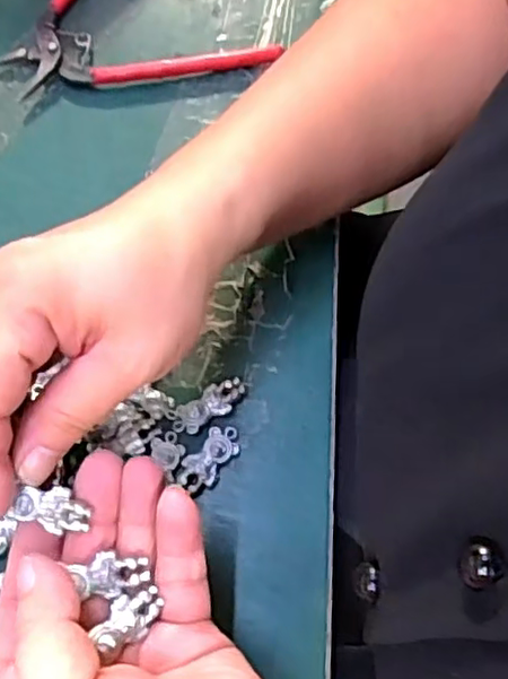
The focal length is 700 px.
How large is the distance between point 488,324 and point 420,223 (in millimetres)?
43

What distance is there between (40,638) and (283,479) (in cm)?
12.3

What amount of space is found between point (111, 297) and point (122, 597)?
95mm

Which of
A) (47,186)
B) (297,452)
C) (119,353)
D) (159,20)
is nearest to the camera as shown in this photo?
(119,353)

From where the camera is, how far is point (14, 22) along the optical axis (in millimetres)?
386

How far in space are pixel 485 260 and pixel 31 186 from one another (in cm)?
24.4

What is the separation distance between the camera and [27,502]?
0.23 m

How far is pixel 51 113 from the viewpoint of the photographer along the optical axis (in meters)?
0.36

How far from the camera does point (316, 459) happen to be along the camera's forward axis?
11.52 inches

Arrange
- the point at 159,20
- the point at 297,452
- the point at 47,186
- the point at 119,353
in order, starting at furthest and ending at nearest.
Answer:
the point at 159,20 > the point at 47,186 > the point at 297,452 > the point at 119,353

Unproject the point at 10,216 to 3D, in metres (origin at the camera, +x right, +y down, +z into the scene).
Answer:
(-0.120, -0.061, 0.339)

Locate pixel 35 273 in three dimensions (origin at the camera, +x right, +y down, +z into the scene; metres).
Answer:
(-0.064, -0.019, 0.202)

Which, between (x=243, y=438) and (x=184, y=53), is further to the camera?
(x=184, y=53)

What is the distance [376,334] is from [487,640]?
9.1 centimetres

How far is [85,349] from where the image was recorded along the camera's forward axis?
0.22 meters

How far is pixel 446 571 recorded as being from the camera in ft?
0.53

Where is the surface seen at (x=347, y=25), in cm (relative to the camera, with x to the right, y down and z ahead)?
(3.8, -12.9, 28.7)

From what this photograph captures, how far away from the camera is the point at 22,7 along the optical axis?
1.283 feet

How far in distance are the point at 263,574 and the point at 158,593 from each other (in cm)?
6.0

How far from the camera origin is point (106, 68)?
0.36 m

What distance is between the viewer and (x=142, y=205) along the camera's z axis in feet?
0.75

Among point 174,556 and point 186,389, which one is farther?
point 186,389
